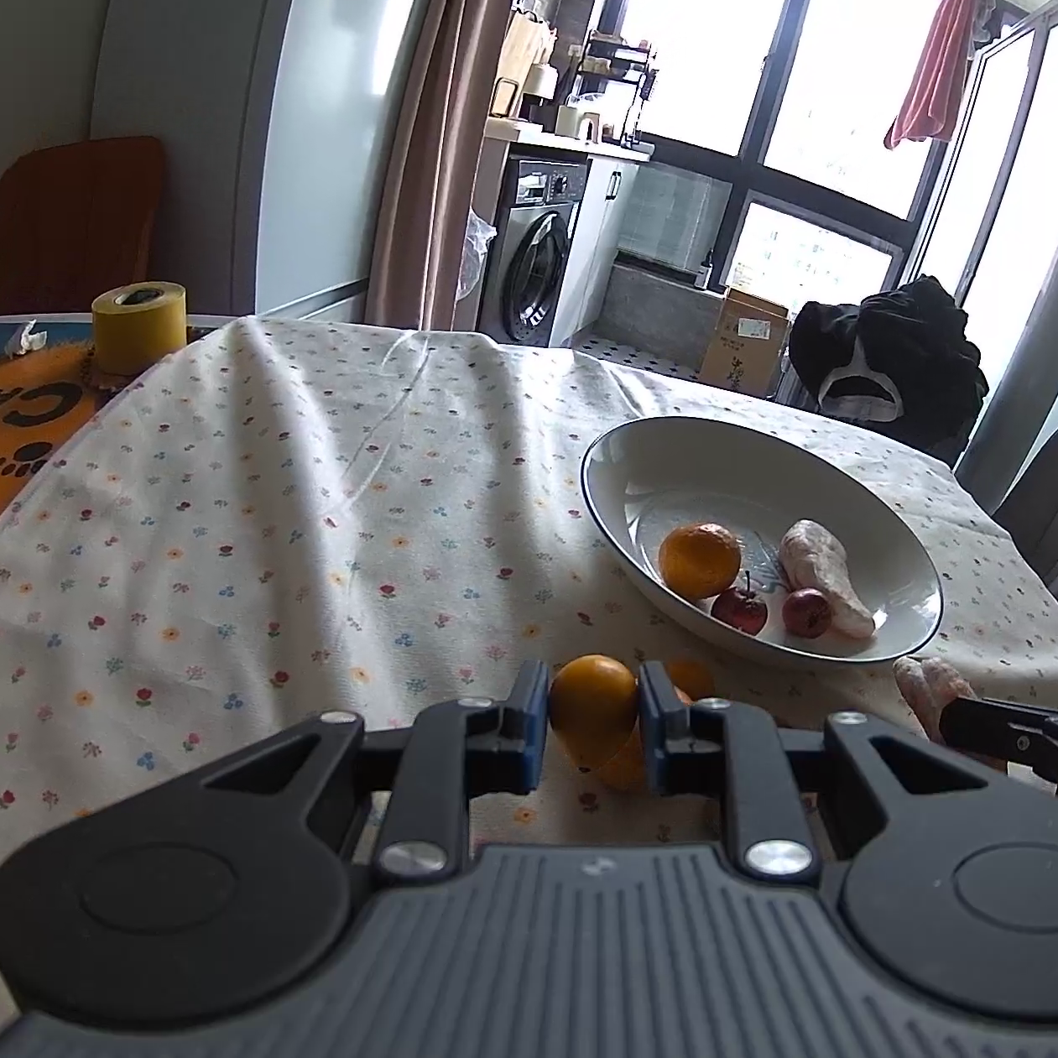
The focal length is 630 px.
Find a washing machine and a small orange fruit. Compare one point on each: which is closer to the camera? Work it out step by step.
Washing machine: at (541, 192), depth ≈ 162.9 cm
Small orange fruit: at (699, 555), depth ≈ 28.1 cm
Depths: 28.1 < 162.9
Closer: small orange fruit
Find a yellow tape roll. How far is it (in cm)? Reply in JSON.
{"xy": [135, 321], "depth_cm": 34.1}
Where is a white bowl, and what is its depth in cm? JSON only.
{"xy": [653, 476], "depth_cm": 35.8}
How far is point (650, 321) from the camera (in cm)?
278.6
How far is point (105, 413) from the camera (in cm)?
29.2
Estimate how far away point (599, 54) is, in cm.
221.9
